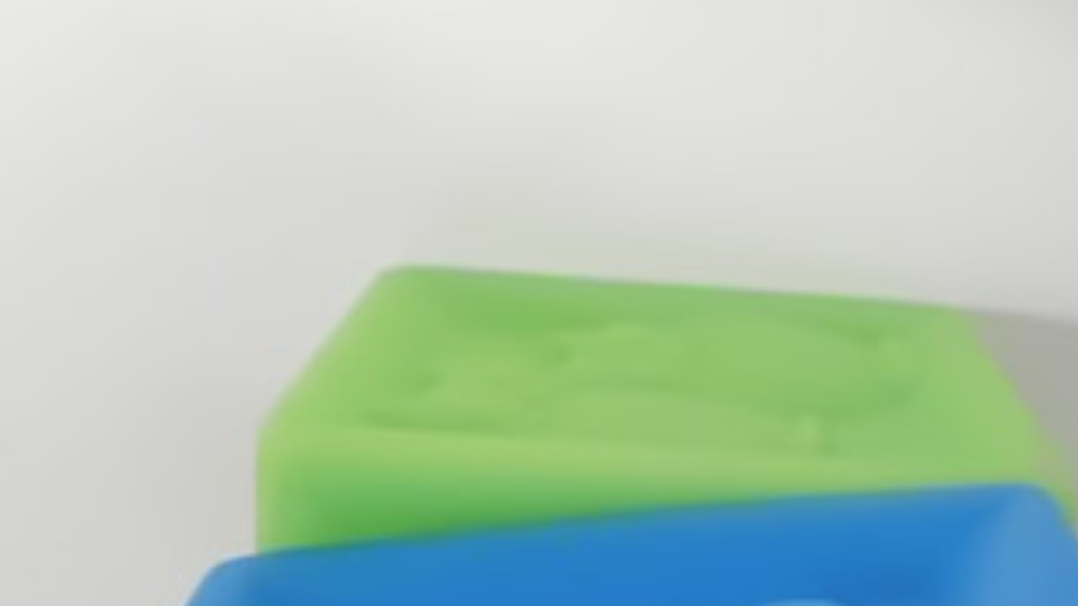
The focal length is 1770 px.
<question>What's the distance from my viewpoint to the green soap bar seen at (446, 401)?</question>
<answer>123 millimeters.</answer>
